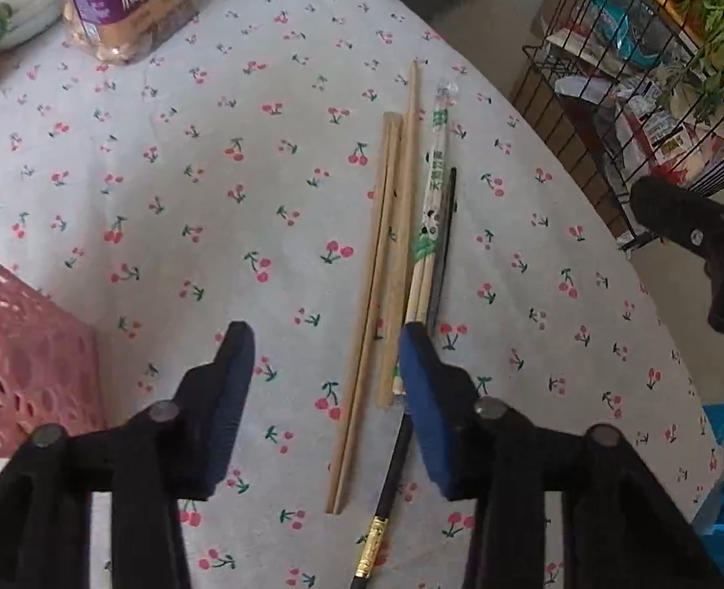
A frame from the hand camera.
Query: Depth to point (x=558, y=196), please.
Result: 242mm.
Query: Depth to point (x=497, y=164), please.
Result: 243mm.
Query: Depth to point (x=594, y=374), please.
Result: 203mm.
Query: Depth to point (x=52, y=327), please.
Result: 132mm.
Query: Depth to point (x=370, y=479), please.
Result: 176mm.
